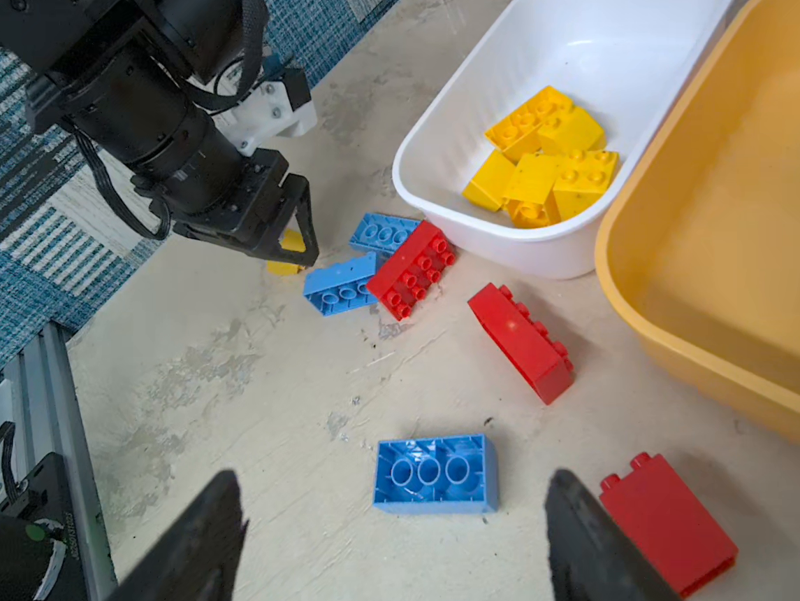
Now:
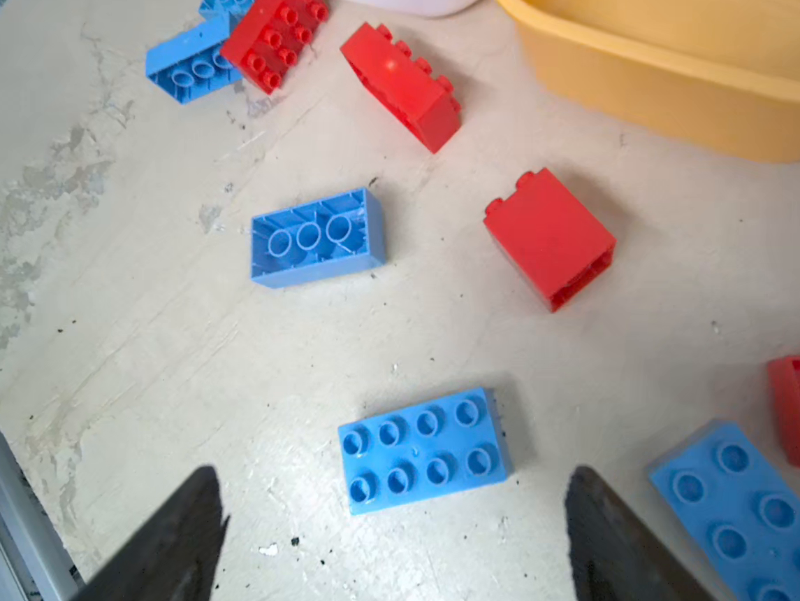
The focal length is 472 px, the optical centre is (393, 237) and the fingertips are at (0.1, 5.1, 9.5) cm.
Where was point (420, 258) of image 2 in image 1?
[533, 512]
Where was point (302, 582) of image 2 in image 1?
out of view
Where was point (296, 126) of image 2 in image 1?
[420, 354]
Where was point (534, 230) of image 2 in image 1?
[651, 518]
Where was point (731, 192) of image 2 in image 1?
out of view
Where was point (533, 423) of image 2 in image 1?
out of view
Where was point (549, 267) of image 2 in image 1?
[668, 561]
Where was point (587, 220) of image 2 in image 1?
[705, 521]
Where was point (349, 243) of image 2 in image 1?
[466, 486]
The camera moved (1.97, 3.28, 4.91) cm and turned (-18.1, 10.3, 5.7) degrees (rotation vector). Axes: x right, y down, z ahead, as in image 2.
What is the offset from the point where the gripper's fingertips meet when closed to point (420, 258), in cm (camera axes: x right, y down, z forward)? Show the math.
Same point in image 1: (533, 512)
Lens distortion: small, but non-square pixels can throw off triangulation
Depth by eye ≈ 22.9 cm
Right of the camera = (x − centre x) × depth / focal length = (420 − 393) × 22.9 / 472 = 1.3 cm
Down from the camera = (y − centre y) × depth / focal length = (258 − 237) × 22.9 / 472 = 1.0 cm
Offset = (right, down, depth) − fingertips = (1.3, 1.0, 22.9) − (0.1, 5.1, 9.5) = (1.2, -4.1, 13.4) cm
Is that point where the fingertips would close? no
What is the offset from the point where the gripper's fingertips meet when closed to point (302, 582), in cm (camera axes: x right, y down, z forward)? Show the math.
Same point in image 1: out of view, so can't triangulate
Depth by eye ≈ 20.5 cm
Right of the camera ≈ -3.9 cm
Down from the camera ≈ 14.0 cm
Offset = (right, down, depth) − fingertips = (-3.9, 14.0, 20.5) − (0.1, 5.1, 9.5) = (-4.0, 8.9, 11.0) cm
Is that point where the fingertips would close? no
